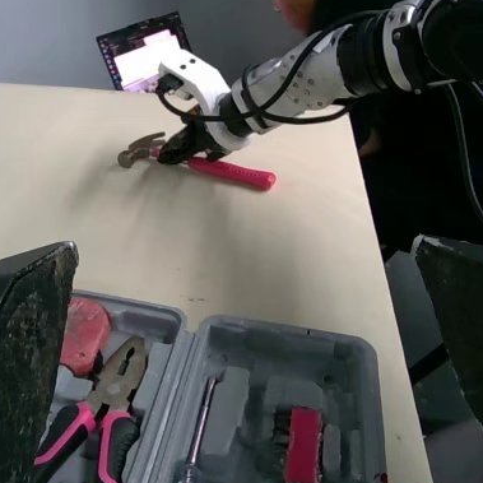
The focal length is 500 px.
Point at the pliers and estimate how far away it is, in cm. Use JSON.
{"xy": [105, 407], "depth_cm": 29.2}
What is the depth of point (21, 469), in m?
0.071
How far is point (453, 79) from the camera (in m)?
0.329
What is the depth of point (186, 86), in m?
0.473
